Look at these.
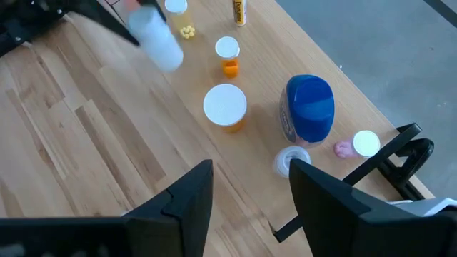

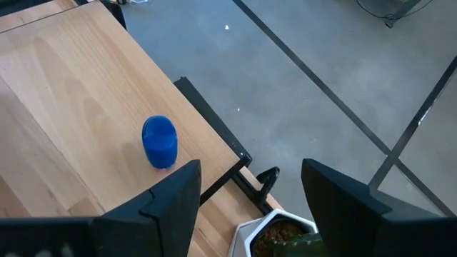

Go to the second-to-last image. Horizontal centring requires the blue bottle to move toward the left.
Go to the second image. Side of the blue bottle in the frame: left.
